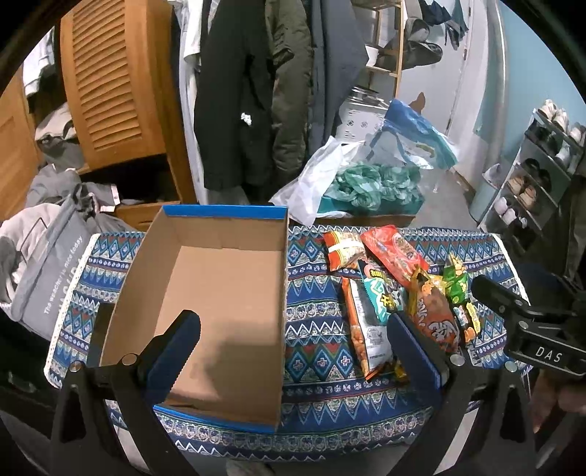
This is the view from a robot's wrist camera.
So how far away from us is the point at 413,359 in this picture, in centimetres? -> 7.3
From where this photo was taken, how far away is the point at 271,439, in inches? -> 8.5
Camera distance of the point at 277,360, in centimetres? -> 30.0
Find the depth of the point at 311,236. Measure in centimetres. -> 43.7
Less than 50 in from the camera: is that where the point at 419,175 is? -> Yes.
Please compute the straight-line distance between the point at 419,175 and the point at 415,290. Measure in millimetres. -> 352
